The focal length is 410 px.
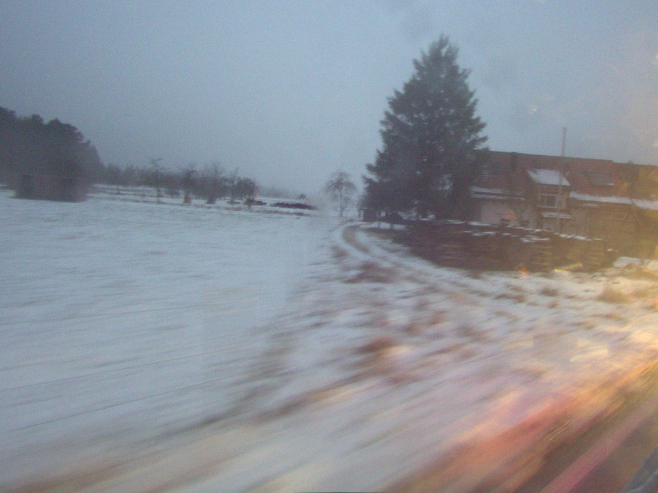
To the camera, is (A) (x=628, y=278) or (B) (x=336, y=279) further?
(A) (x=628, y=278)

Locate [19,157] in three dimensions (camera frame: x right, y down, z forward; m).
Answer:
(-55.13, -15.30, 74.79)

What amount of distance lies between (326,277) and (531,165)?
3539 centimetres

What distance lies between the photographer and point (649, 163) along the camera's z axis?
1552 inches

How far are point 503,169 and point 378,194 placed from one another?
12342 mm

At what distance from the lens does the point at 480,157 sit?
34.6 meters

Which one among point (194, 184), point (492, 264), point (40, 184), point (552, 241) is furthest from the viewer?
point (194, 184)

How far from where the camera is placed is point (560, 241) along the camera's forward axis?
64.0 feet

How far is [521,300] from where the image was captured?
10.4m

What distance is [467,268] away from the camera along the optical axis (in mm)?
16186

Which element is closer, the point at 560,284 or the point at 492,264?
the point at 560,284

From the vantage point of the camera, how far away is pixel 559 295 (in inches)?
458

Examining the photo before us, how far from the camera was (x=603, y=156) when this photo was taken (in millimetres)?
39594

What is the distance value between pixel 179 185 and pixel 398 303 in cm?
6970

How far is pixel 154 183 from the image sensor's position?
207 feet

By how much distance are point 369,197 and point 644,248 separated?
71.6 ft

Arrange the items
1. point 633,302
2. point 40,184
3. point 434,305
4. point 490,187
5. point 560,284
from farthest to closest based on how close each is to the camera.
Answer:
1. point 40,184
2. point 490,187
3. point 560,284
4. point 633,302
5. point 434,305

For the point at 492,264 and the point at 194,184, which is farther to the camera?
the point at 194,184

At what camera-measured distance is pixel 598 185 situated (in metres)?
37.4

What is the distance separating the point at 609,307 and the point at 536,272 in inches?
310

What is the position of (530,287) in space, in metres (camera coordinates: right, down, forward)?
(6.42, 1.27, 12.76)

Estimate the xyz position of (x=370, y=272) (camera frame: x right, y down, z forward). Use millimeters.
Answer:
(1186, 721, 11541)

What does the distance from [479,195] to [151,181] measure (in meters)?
49.1
